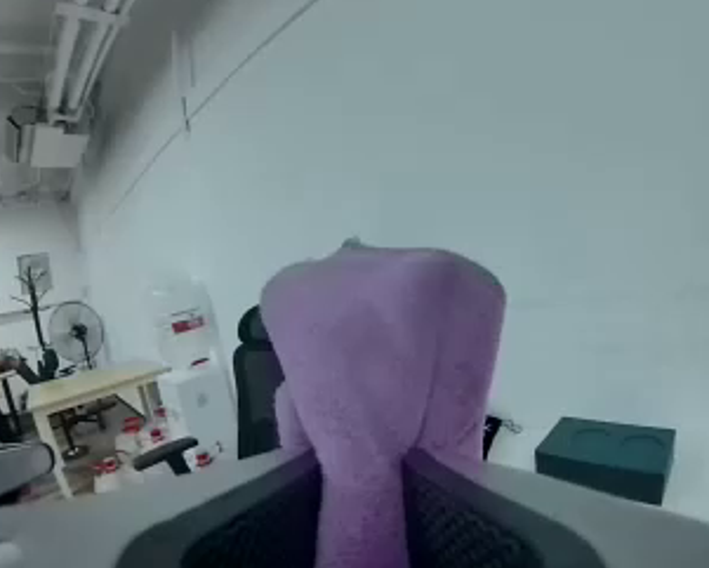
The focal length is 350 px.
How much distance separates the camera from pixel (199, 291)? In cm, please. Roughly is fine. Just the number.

191

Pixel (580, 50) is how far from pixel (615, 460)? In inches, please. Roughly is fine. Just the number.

32

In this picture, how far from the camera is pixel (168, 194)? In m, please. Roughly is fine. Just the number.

2.12

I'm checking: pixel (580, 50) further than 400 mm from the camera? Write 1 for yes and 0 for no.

1

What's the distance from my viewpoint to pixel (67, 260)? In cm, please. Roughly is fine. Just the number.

442

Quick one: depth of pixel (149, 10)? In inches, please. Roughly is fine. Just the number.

81

